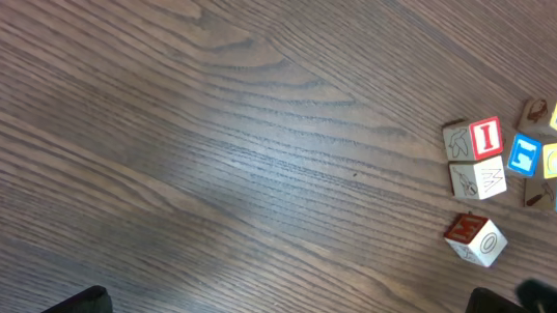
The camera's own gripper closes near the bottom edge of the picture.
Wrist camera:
How far do the fingertips need to slide left or right to match up with the red-lettered block at (474,237) (centimeters)?
right 15.7
Along the approach axis only, how far from the fingertips to the red-lettered block at (474,237) (centimeters)? Digits only.
15.8
